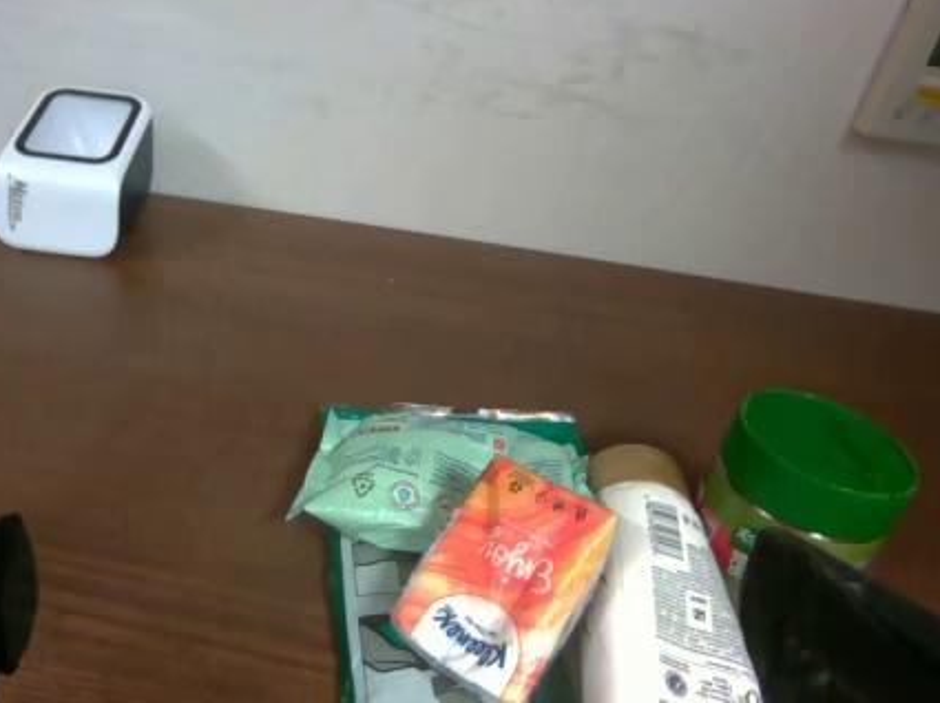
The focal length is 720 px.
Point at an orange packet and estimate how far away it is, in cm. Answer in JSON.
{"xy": [496, 593], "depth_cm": 24.5}
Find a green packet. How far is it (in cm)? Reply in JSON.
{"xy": [403, 458], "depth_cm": 31.2}
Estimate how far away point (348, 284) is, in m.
0.534
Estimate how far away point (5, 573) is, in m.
0.093
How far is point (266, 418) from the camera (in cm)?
38.6
